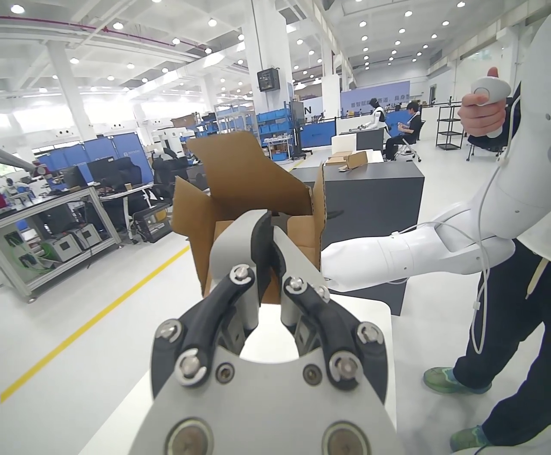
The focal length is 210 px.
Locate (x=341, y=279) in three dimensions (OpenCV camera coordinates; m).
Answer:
(0.126, 0.085, 0.355)

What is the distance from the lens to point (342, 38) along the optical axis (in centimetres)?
653.6

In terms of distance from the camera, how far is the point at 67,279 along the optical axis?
7.754 feet

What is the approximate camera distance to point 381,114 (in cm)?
465.1

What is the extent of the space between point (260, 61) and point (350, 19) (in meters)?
3.360

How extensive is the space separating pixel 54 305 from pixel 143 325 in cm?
126.9

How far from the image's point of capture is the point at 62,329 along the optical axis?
164.3 centimetres

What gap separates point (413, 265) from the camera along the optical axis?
0.353 m

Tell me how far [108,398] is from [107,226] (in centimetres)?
236.3

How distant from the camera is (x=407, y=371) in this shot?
3.321 feet

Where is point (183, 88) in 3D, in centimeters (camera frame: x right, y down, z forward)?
(-284.5, -471.4, 664.0)

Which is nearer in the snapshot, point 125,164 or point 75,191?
point 75,191

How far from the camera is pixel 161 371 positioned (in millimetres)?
62

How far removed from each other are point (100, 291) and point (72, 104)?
5541 mm

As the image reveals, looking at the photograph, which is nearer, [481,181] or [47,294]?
[47,294]

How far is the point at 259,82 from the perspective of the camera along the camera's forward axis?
6206mm

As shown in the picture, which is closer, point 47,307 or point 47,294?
point 47,307
